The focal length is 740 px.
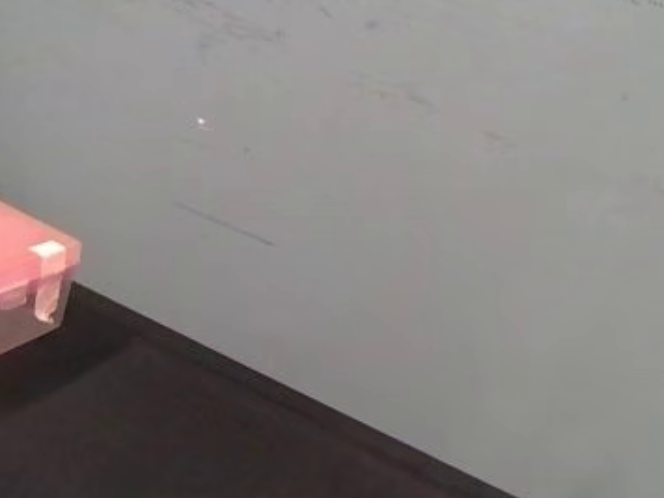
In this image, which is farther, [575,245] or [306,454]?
[575,245]

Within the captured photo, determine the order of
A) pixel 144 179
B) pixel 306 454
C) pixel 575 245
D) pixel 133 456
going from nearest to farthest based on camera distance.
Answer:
1. pixel 133 456
2. pixel 306 454
3. pixel 575 245
4. pixel 144 179

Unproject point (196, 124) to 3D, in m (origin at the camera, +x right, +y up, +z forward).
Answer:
(-0.132, 0.120, 0.724)

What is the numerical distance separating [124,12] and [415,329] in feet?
1.352

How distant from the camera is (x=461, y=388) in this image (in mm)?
706

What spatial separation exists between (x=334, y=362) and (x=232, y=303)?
0.123 meters

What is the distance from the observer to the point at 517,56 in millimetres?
625

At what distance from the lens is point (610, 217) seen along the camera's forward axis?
24.83 inches

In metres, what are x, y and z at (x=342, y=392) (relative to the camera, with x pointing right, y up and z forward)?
(0.010, -0.148, 0.746)

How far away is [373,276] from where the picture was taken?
0.707 meters

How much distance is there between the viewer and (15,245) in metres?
0.375

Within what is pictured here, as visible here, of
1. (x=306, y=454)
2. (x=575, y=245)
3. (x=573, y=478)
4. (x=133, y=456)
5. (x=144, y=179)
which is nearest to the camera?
(x=133, y=456)

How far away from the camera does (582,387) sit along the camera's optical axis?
2.198 feet

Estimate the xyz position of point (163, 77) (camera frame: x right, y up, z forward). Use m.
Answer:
(-0.164, 0.165, 0.722)

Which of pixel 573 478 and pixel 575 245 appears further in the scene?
pixel 573 478

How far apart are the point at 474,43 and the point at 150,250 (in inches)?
15.04

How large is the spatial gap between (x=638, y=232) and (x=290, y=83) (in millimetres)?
330

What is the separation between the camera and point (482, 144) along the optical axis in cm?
65.0

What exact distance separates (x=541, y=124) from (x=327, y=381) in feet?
1.053

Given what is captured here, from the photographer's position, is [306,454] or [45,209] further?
[45,209]

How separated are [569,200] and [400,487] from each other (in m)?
0.343

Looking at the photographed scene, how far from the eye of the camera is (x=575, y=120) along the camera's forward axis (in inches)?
24.54

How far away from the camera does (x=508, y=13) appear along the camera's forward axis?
2.034 ft
